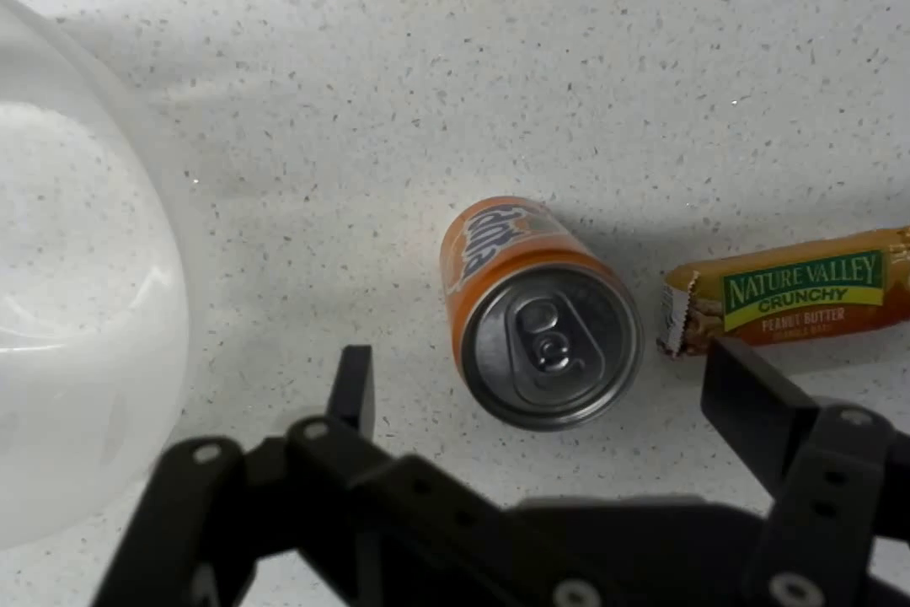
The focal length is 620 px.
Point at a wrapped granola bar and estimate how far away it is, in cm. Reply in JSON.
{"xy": [801, 291], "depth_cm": 26.7}
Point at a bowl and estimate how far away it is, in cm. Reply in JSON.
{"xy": [38, 422], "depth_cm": 26.4}
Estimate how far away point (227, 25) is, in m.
0.246
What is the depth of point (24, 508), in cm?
23.0
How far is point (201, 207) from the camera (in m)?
0.269
